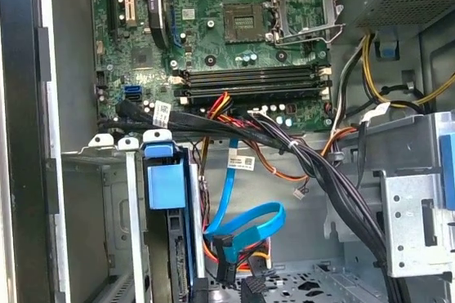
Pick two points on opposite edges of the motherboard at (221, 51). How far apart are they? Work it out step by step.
Actual size ~ 24.4 cm
Edge pixels: (95, 51), (327, 51)
Size in the image = 327 - 95 = 232 px
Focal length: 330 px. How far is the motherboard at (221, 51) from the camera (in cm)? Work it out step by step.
Depth = focal length * actual size / size in the image = 330 * 24.4 / 232 = 34.7 cm
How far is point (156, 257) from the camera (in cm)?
20.1
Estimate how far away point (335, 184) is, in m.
0.24
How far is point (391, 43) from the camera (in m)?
0.35
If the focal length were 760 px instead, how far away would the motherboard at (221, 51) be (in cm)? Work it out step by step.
Depth = focal length * actual size / size in the image = 760 * 24.4 / 232 = 79.9 cm
